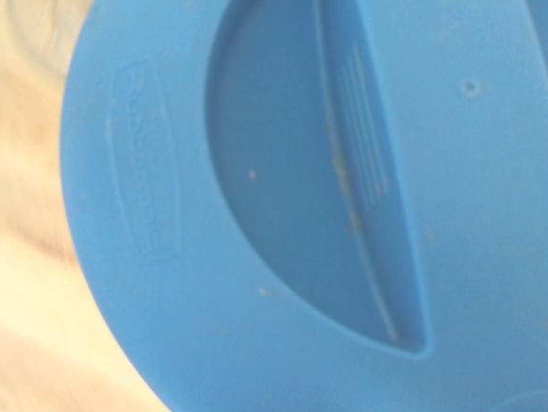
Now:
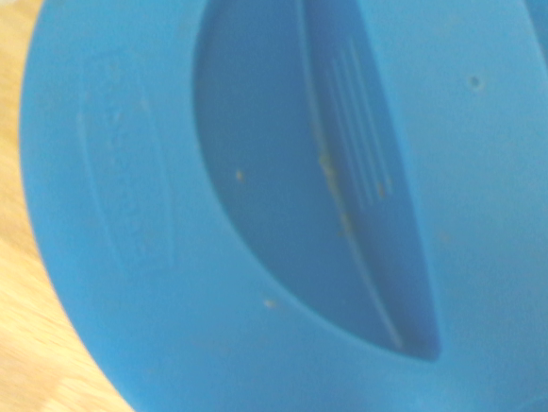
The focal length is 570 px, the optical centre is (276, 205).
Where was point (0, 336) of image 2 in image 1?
out of view
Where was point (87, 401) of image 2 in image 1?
out of view
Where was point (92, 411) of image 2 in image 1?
out of view
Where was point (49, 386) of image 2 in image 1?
out of view
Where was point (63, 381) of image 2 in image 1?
out of view
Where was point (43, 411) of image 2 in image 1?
out of view
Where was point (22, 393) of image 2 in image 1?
out of view
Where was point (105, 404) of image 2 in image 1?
out of view
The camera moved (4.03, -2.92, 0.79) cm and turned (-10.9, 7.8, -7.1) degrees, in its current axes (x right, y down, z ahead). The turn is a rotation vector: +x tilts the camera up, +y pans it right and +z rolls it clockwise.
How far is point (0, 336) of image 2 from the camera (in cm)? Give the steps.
Same point in image 1: out of view, so can't triangulate
Depth by eye ≈ 39.9 cm
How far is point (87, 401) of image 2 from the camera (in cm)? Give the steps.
Same point in image 1: out of view, so can't triangulate
Depth by eye ≈ 42.2 cm
